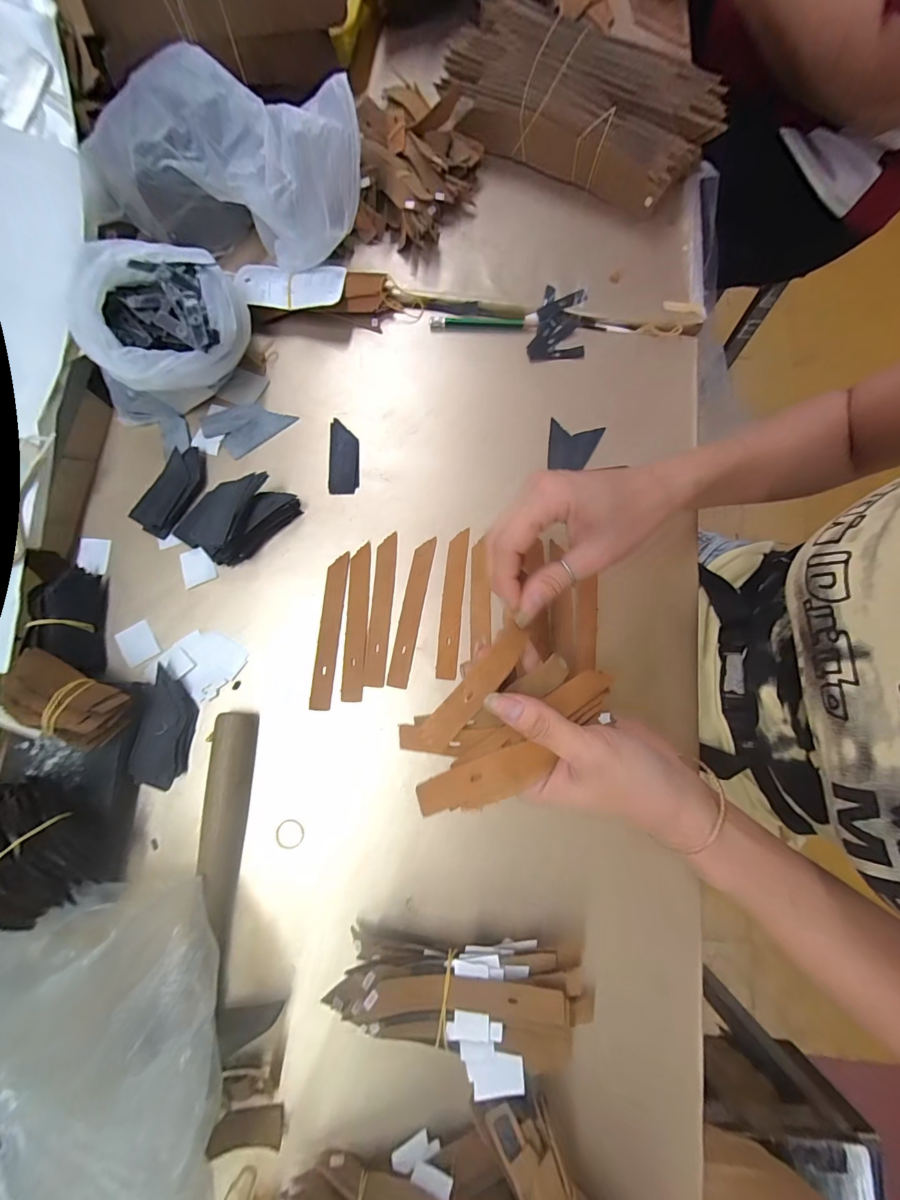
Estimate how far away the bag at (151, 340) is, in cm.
33.3
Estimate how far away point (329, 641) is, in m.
0.32
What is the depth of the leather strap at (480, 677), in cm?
21.1
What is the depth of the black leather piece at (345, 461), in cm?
35.1
